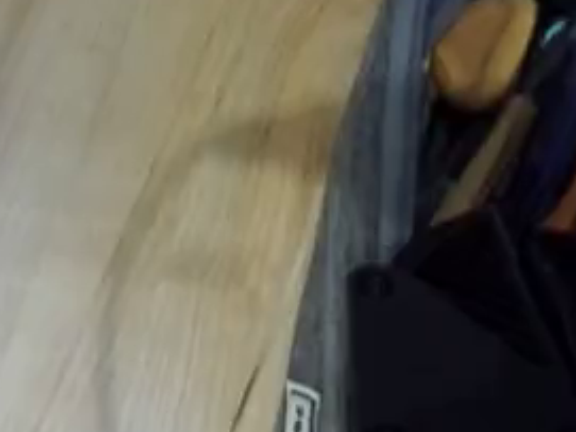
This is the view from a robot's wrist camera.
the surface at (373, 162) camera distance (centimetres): 20
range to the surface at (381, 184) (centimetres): 19
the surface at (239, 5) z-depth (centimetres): 29
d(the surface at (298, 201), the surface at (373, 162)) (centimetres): 9
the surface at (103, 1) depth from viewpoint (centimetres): 30
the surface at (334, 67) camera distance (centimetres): 28
